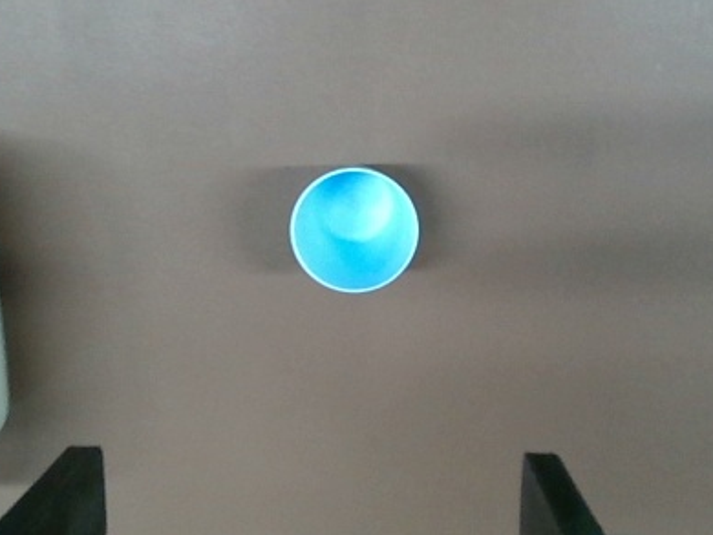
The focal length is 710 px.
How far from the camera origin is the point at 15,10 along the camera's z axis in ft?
1.533

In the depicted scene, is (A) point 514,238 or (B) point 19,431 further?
(B) point 19,431

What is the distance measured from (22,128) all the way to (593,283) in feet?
1.392

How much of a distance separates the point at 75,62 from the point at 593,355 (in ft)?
1.410

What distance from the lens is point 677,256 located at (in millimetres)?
516

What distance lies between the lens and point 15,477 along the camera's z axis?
57.1cm

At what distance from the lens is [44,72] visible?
479 millimetres

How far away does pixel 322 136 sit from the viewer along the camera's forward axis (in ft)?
1.614

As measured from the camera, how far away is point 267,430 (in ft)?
1.832

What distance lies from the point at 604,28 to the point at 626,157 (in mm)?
92

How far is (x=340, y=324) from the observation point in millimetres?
533

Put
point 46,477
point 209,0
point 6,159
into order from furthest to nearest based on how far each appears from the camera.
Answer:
1. point 6,159
2. point 209,0
3. point 46,477

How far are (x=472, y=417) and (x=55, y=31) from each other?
41.2 centimetres

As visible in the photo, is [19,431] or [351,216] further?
[19,431]

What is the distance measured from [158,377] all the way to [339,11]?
301mm

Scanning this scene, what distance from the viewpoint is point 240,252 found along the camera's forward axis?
1.697 feet

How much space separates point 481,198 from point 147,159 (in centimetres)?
23.9

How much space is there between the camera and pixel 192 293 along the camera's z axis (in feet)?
1.726

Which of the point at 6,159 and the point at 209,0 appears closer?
the point at 209,0

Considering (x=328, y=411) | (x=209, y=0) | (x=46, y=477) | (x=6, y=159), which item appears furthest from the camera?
(x=328, y=411)

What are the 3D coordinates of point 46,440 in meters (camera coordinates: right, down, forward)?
(-0.242, 0.135, 0.562)

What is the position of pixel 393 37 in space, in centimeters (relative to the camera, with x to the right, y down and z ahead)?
(2.5, -15.6, 47.2)

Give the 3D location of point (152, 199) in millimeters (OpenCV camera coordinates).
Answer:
(-146, -49, 506)
